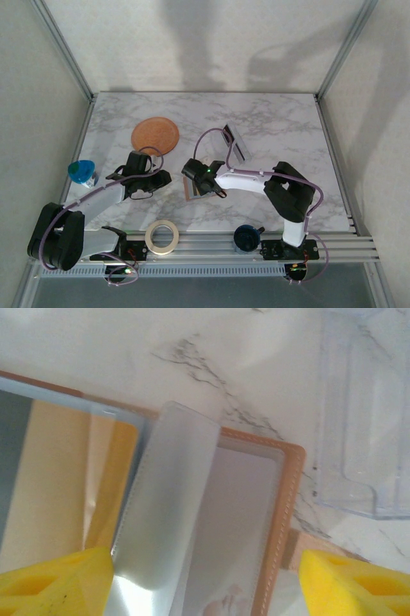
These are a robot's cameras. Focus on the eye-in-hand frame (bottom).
You're looking through the wrist camera. How would you move to aim straight at the tan card at pixel [58, 481]?
a. 5 cm right, then 3 cm up
b. 5 cm left, then 3 cm up
c. 5 cm left, then 3 cm down
d. 5 cm right, then 3 cm down
b

Left of the end effector or right of it, where's the holder at pixel [282, 520]?
a. right
b. left
a

From the fingertips, how far forward (along the gripper axis) is the holder at pixel [282, 520]?
a. 2 cm
b. 4 cm
b

